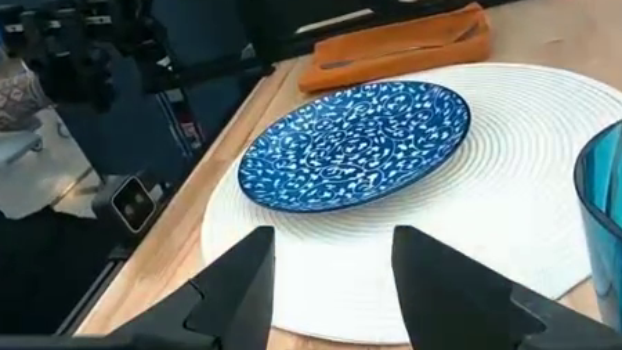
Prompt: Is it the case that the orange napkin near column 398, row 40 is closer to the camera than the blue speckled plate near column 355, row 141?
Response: no

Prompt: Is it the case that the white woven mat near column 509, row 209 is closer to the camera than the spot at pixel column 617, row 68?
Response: yes

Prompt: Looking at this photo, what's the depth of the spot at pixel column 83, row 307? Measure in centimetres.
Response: approx. 36 cm

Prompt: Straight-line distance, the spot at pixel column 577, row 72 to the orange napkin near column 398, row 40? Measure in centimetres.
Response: approx. 24 cm

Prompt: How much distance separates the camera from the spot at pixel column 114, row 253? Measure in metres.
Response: approx. 0.41 m

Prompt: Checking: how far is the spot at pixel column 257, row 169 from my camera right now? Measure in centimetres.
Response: approx. 42 cm

